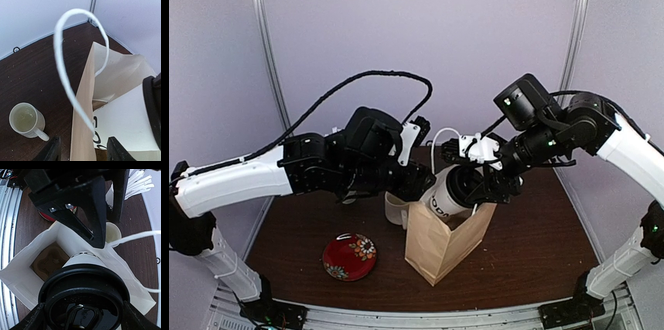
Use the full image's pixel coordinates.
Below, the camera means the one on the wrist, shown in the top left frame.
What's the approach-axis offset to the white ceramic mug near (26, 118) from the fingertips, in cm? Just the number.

19.6

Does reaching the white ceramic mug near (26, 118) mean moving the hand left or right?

left

